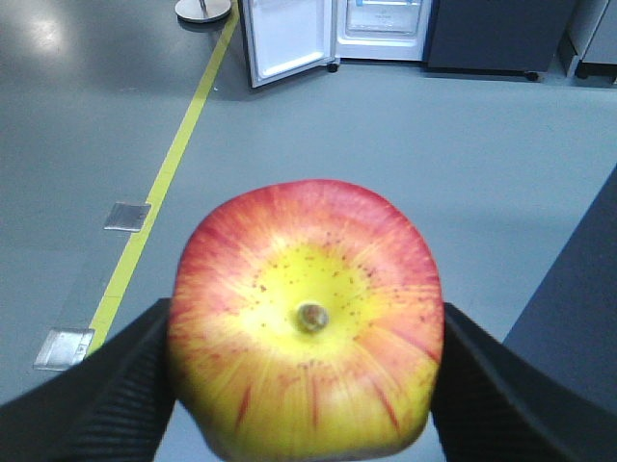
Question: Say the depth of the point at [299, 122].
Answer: 1810 mm

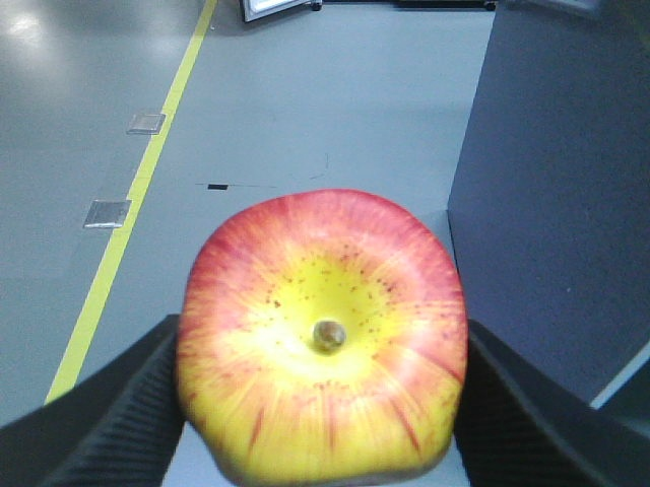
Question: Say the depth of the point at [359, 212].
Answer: 128 mm

